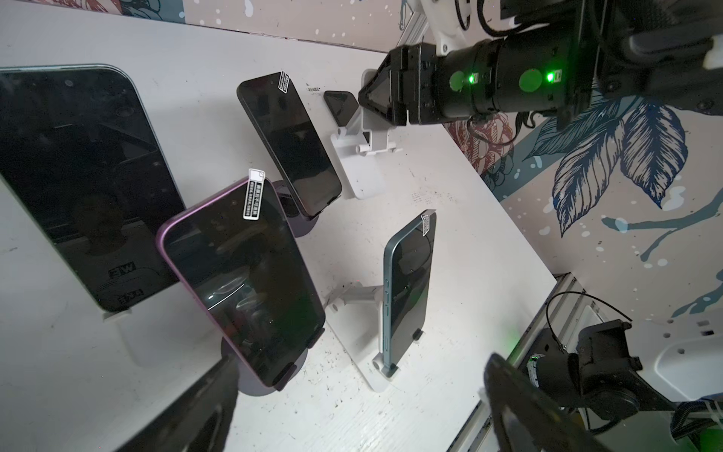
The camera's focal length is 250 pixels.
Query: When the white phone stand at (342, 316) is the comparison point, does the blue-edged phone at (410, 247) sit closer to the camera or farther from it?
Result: closer
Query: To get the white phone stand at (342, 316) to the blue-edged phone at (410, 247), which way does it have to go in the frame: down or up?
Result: up
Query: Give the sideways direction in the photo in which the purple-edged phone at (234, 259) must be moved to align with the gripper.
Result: right
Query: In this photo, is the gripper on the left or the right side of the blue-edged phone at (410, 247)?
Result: left
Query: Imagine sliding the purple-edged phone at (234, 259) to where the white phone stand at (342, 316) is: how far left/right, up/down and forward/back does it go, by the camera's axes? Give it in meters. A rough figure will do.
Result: 0.06 right; 0.09 down; 0.16 forward
